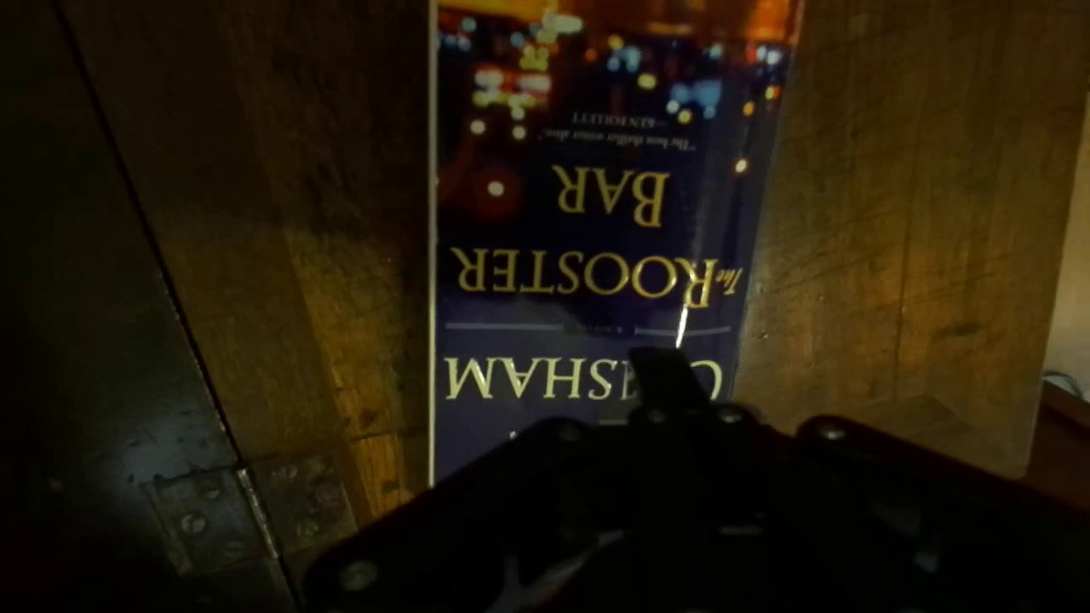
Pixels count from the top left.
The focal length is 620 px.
The metal hinge at pixel [266, 509] appears at a camera distance of 232 millimetres.
The overall length of the metal hinge at pixel [266, 509] works out to 66 millimetres.
The camera's distance to the blue John Grisham paperback at pixel [610, 96] comes out to 172 millimetres.
